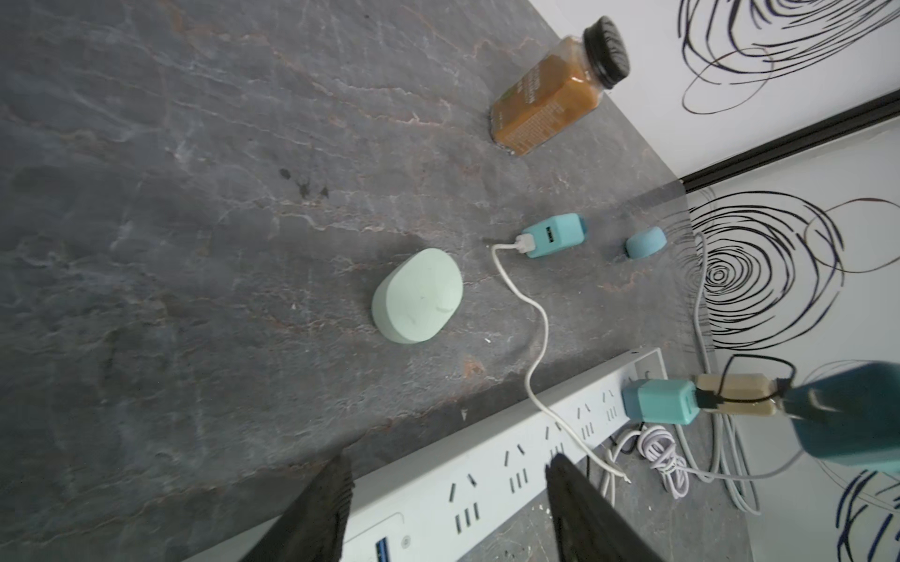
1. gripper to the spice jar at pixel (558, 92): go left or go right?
right
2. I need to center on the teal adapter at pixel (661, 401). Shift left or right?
right
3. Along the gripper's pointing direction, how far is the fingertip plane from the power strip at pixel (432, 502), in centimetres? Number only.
2.7
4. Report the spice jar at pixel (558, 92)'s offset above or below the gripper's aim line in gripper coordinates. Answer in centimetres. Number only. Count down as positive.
-10.2
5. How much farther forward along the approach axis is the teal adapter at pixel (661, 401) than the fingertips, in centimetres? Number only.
12.7
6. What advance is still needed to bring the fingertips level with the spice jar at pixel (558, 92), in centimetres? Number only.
21.2
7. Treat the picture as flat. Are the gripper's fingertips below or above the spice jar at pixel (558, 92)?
below
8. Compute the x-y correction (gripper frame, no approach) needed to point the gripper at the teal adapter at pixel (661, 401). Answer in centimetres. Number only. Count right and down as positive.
(17.5, 10.8)
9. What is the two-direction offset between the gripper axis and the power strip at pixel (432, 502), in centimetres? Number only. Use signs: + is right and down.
(-0.7, 6.6)
